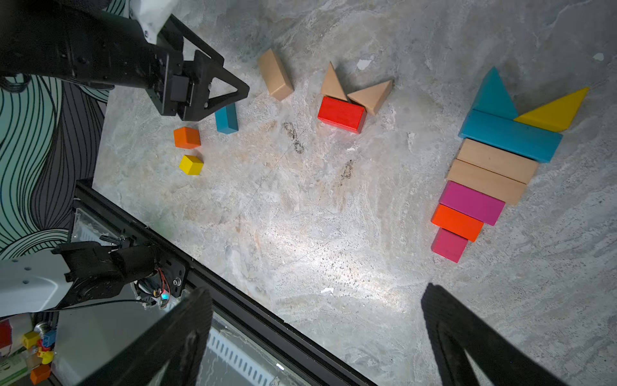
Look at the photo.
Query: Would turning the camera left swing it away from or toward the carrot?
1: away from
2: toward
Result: 1
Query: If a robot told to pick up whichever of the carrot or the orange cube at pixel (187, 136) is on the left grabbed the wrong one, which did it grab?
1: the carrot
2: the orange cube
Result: 1
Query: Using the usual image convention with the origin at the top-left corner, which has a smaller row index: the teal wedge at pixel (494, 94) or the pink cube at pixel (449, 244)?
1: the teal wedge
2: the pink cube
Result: 1
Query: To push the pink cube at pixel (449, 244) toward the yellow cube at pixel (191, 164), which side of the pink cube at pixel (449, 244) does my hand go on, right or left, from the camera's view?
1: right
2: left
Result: 1
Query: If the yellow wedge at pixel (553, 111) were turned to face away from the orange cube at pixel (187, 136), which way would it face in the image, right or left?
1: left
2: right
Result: 2
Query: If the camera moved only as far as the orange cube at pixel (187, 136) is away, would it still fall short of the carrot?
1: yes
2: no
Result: 2
